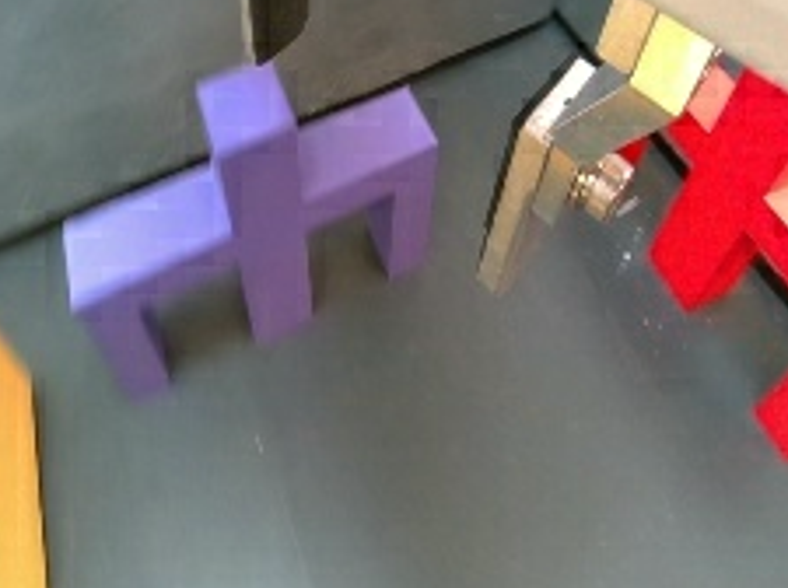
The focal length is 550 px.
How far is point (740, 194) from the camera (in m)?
0.231
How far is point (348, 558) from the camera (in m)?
0.224
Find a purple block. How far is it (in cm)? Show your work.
Pixel: (267, 183)
Opposite edges: (71, 298), (423, 117)
Apparent span = √((423 − 71)² + (298 − 117)²) = 396 px
Actual span ≈ 15.5 cm
Depth = focal length × actual span ÷ apparent span = 550 × 15.5 ÷ 396 = 21.5 cm
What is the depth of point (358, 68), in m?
0.340
